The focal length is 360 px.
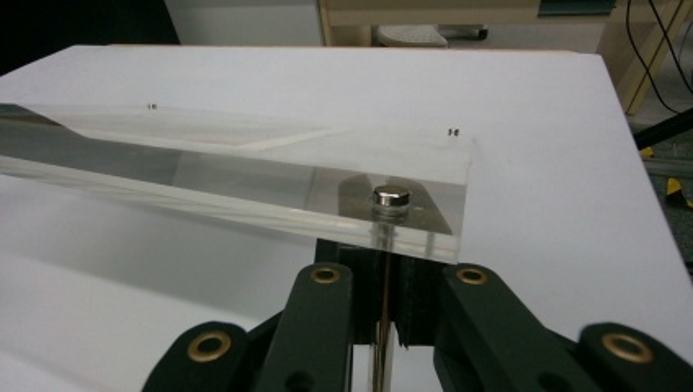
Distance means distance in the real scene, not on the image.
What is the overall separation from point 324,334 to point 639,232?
0.720ft

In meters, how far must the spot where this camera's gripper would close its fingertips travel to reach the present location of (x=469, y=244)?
0.114

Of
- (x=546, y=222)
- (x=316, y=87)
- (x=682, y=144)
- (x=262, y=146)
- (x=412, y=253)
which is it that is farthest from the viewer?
(x=682, y=144)

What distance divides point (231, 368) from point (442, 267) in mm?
48

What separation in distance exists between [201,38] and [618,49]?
1754 mm

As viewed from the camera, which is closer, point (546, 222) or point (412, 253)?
point (412, 253)

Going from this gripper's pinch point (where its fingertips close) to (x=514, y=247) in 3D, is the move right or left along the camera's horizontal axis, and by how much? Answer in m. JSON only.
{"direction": "right", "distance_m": 0.086}

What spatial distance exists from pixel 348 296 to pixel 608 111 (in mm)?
316

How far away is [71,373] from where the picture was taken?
0.174 meters

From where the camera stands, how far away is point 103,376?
17.2cm

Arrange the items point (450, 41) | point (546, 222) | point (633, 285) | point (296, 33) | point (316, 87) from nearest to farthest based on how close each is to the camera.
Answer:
point (633, 285)
point (546, 222)
point (316, 87)
point (296, 33)
point (450, 41)

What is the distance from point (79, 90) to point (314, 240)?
0.436 m

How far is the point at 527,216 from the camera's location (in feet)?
0.709

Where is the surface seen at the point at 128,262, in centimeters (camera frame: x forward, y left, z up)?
(22.6, 13.9, -4.3)

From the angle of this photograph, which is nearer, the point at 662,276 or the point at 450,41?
the point at 662,276

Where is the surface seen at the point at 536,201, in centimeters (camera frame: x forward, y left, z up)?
(22.4, -12.1, -0.4)

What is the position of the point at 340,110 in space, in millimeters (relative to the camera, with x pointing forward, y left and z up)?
(335, 5, 80)

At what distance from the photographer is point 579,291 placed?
177mm

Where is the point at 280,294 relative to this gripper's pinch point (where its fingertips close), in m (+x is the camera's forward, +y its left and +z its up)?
(0.082, 0.045, -0.048)

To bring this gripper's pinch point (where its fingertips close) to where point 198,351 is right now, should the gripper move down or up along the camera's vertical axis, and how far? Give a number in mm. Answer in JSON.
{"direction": "down", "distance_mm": 18}

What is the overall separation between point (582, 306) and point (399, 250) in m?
0.145

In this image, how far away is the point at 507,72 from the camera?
354mm

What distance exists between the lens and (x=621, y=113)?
0.928 feet

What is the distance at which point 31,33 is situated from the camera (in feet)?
3.674

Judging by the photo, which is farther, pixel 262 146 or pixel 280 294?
pixel 262 146

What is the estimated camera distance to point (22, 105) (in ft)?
1.451

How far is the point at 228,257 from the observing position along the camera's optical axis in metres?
0.219
